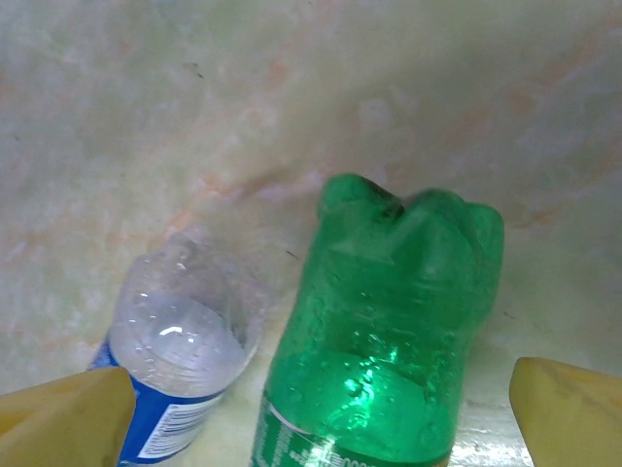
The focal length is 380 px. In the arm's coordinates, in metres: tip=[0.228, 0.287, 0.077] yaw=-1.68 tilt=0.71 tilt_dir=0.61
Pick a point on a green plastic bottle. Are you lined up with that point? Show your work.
Green plastic bottle: pixel (384, 341)
Going straight down, the gripper lands at: (331, 376)
Gap right in the picture ~ 0.013 m
Gap up in the picture ~ 0.009 m
Picture right, in the arm's axes = (cos(yaw), sin(yaw)) = (cos(-1.68), sin(-1.68)) = (-0.109, -0.994)
Picture up, in the arm's axes = (-sin(yaw), cos(yaw)) = (0.994, -0.109)
Move = gap right * picture right + gap up * picture up = 0.013 * (-0.109, -0.994) + 0.009 * (0.994, -0.109) = (0.008, -0.014) m
Goal = tip + move = (0.228, 0.287) + (0.008, -0.014) = (0.236, 0.273) m
Distance to move = sqrt(0.008**2 + (-0.014)**2) = 0.016 m
Lined up (within 0.02 m)? 0.016 < 0.02, so yes
